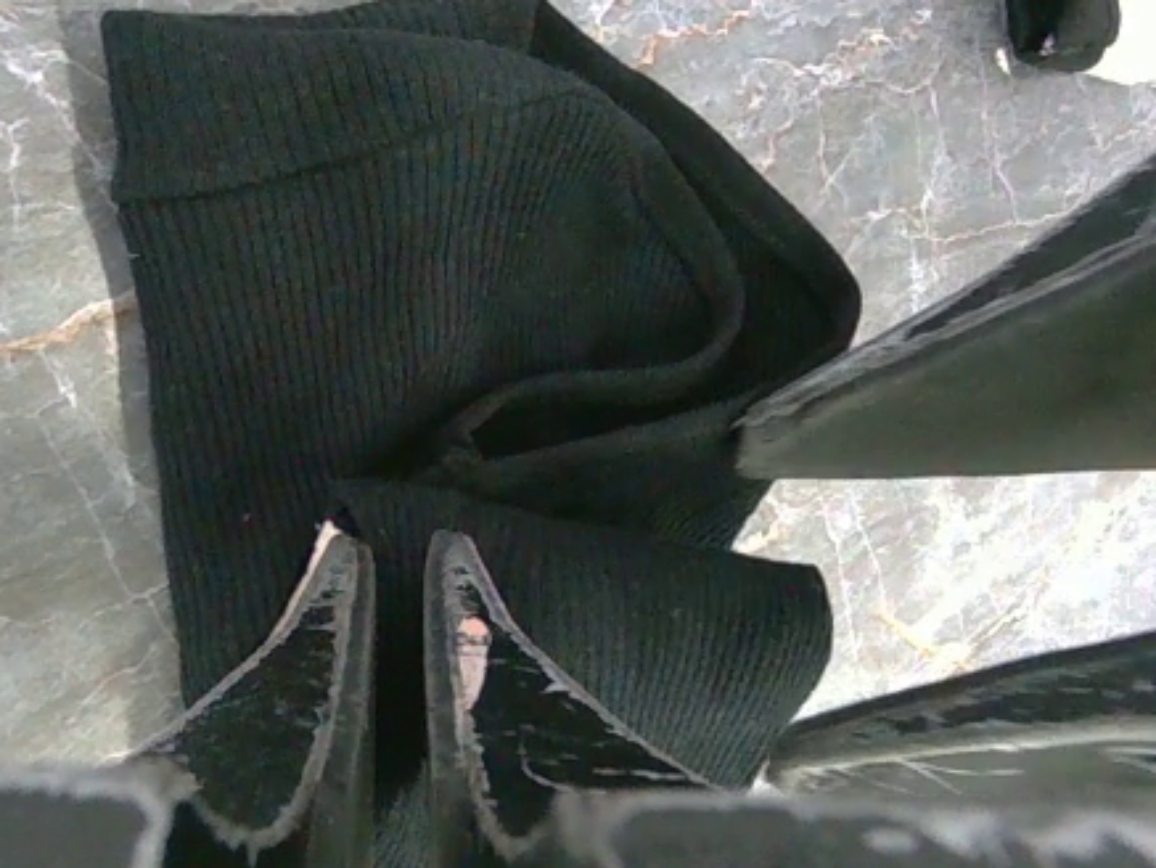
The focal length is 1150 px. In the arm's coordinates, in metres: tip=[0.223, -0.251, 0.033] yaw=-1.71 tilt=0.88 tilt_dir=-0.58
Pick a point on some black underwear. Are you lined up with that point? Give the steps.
Black underwear: pixel (416, 284)
Where the gripper would land if lowered straight down: (327, 527)
Error right in the image: about 0.008 m
Error up in the image: about 0.036 m
Image right, in the arm's axes = (cos(yaw), sin(yaw)) = (cos(-1.71), sin(-1.71)) = (-0.139, -0.990)
Image up, in the arm's axes = (-sin(yaw), cos(yaw)) = (0.990, -0.139)
Move = error right * image right + error up * image up = 0.008 * (-0.139, -0.990) + 0.036 * (0.990, -0.139) = (0.035, -0.013) m
Goal = tip + move = (0.223, -0.251) + (0.035, -0.013) = (0.258, -0.264) m
Length of the move = sqrt(0.035^2 + (-0.013)^2) = 0.037 m
Lined up (within 0.02 m)? 0.037 >= 0.02, so no
